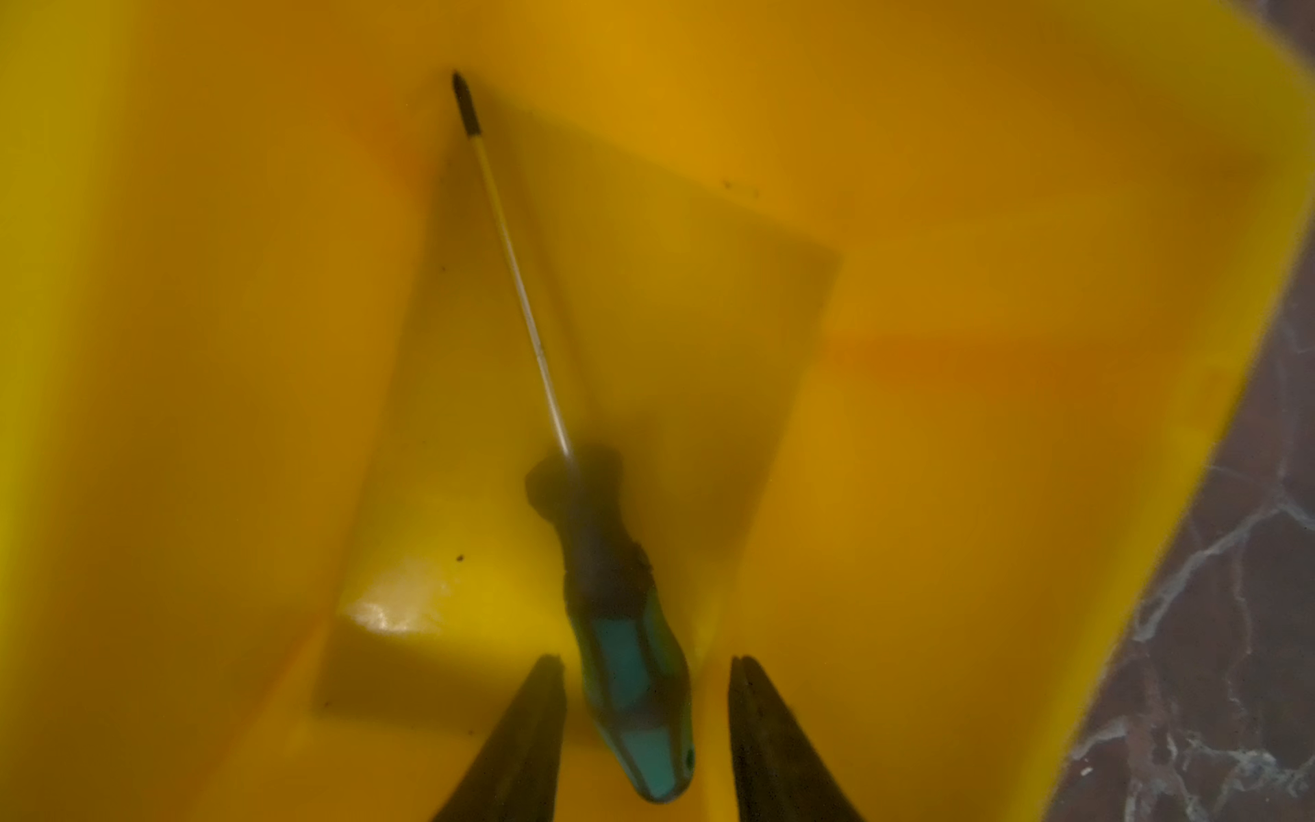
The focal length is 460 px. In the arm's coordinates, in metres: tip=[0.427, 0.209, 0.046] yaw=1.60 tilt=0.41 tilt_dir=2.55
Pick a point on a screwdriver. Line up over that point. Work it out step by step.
Screwdriver: at (632, 660)
Spot straight below the gripper: (637, 643)
Offset right in the picture ≈ -0.001 m
Offset up in the picture ≈ -0.003 m
Picture right, in the arm's axes = (cos(yaw), sin(yaw)) = (cos(1.60), sin(1.60)) = (-0.029, 1.000)
Picture up, in the arm's axes = (-sin(yaw), cos(yaw)) = (-1.000, -0.029)
Move = offset right × picture right + offset up × picture up = -0.001 × (-0.029, 1.000) + (-0.003) × (-1.000, -0.029) = (0.003, -0.001) m
Goal = tip + move = (0.427, 0.209) + (0.003, -0.001) = (0.430, 0.208) m
Distance to move = √(0.003² + (-0.001)²) = 0.003 m
Lined up to begin with (within 0.02 m)? 0.003 < 0.02, so yes
